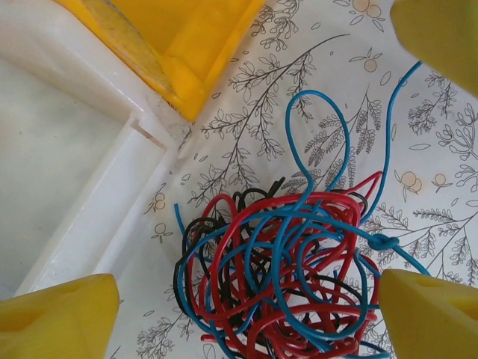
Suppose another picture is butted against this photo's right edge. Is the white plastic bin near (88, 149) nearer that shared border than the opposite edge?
No.
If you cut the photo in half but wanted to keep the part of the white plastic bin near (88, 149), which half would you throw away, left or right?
Right.
